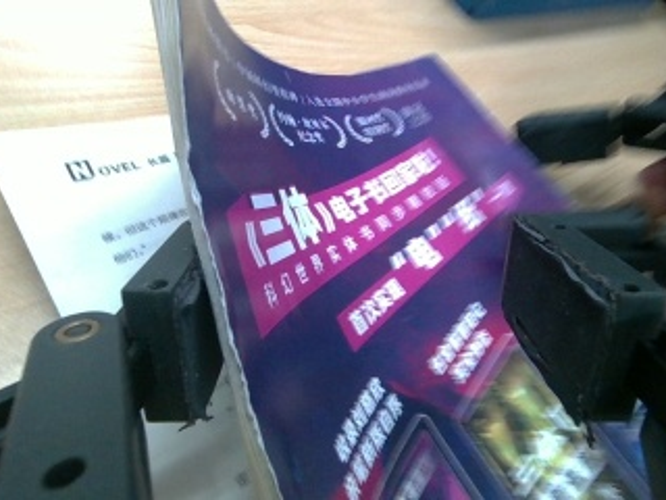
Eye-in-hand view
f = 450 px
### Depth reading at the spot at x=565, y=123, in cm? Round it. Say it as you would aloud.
Nineteen centimetres.

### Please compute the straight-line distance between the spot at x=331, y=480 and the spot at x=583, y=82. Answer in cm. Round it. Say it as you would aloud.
Twenty-eight centimetres.

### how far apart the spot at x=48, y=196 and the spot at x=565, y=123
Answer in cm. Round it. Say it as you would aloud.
Twenty centimetres.

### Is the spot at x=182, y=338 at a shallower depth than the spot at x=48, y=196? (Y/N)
Y.

